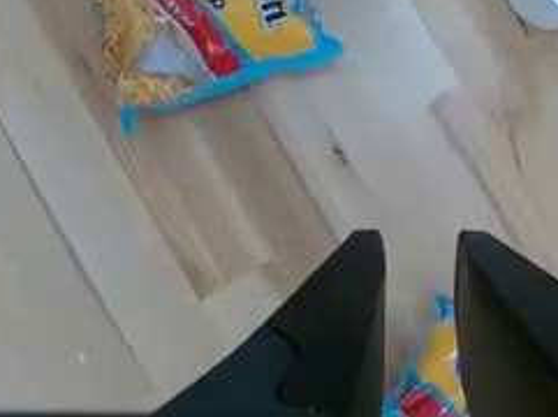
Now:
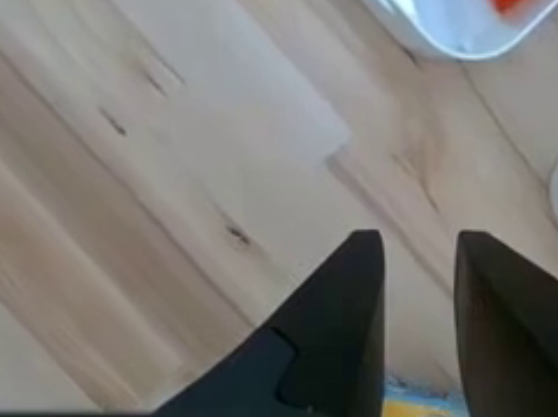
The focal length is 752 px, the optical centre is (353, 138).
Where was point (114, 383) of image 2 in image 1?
[207, 264]
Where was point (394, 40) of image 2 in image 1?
[509, 6]
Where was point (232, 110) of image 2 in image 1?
[355, 42]
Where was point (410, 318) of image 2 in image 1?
hidden
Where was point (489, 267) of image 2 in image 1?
on the gripper
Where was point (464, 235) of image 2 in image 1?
on the gripper
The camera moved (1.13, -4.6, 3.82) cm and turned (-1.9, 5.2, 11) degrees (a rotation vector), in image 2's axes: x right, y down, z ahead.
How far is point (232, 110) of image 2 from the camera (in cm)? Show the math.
Match in image 1: (355, 42)
Lens distortion: small
With the camera's turn undone = (355, 42) rotated by (1.9, -5.2, -11) degrees = (266, 24)
Shift in y = 24 − 110 = -86 px
Pixels from centre = 24 − 138 = -114 px
Depth = (focal length × move down − pixels from centre × move ahead) / shift = (752 × (-4.6) − (-114) × 3.82) / (-86) = (-3459.2 − (-435.48)) / (-86) = -3023.72 / (-86) = 35.2 cm
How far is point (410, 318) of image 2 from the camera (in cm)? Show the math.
Match in image 1: hidden, so can't triangulate
Depth ≈ 36.2 cm
